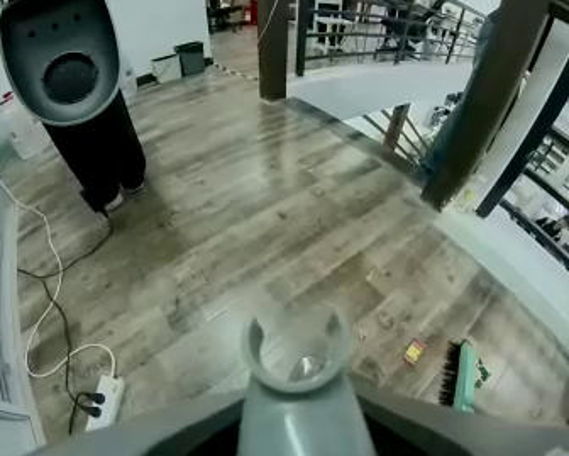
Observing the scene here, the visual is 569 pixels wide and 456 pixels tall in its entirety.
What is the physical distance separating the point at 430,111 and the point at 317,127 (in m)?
3.509

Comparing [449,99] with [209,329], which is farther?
[449,99]

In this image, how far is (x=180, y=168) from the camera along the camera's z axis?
136.6cm

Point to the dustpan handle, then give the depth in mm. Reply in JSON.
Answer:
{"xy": [466, 380], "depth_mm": 477}

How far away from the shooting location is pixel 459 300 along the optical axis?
0.862 m

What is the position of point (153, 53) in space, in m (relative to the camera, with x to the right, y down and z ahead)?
(-1.309, -1.791, 2.222)

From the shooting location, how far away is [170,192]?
1.238 m

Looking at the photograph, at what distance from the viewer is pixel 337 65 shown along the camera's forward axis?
2.476 metres

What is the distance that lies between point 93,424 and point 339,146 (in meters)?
1.732

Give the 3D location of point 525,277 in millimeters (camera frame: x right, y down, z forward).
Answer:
(1023, 176, 822)

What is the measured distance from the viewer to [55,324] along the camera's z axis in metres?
0.766

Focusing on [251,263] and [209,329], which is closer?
[209,329]

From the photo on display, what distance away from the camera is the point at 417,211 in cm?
118.2

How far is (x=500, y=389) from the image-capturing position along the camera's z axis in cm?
62.5

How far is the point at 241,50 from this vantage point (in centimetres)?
326.9

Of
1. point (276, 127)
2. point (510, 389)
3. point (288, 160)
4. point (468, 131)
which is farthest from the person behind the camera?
point (276, 127)

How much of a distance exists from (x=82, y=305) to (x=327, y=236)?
40.94 inches

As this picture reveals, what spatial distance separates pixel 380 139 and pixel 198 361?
12.631 feet
